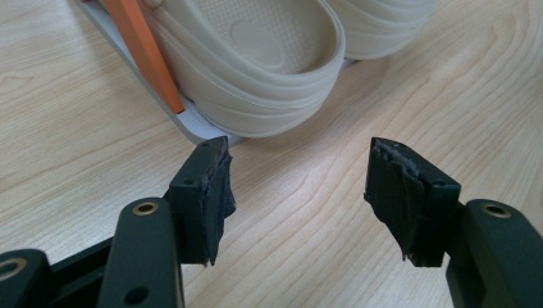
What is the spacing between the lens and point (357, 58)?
210 millimetres

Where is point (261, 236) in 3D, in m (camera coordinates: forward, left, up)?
(0.158, 0.006, -0.047)

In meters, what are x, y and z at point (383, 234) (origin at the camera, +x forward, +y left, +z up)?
(0.174, -0.070, -0.050)

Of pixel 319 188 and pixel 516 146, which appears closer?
pixel 319 188

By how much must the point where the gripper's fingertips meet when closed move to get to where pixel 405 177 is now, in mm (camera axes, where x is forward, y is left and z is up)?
(-32, -29, -5)

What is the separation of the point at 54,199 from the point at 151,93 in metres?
0.081

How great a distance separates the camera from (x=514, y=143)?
0.766ft

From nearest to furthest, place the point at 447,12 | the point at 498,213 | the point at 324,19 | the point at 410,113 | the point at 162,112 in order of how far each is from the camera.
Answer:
the point at 498,213 < the point at 324,19 < the point at 162,112 < the point at 410,113 < the point at 447,12

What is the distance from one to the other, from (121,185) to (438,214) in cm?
15.1

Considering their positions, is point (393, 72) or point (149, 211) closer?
point (149, 211)

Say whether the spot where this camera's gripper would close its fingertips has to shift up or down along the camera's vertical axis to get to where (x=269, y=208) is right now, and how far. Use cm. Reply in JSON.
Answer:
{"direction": "down", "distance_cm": 3.0}

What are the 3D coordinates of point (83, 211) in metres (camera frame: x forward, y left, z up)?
(0.145, 0.099, -0.030)

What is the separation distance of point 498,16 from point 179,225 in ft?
1.349

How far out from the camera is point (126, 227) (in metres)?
0.062

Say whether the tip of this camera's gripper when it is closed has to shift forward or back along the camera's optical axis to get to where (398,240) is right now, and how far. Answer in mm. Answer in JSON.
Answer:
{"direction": "back", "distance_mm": 28}

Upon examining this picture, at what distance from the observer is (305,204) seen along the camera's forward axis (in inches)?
6.76

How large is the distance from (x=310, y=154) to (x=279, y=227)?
2.12 inches

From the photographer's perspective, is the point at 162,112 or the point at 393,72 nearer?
the point at 162,112

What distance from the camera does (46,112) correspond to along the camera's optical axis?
0.163 m

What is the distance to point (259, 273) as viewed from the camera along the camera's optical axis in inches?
5.88

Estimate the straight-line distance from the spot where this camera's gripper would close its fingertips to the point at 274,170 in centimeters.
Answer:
6.7

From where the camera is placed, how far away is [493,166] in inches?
8.56

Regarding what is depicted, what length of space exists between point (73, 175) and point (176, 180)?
113 millimetres

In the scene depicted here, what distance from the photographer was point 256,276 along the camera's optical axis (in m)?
0.149

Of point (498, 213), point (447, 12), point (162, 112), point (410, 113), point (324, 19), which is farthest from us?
point (447, 12)

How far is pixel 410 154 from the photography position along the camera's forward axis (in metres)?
0.087

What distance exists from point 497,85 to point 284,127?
23.8 cm
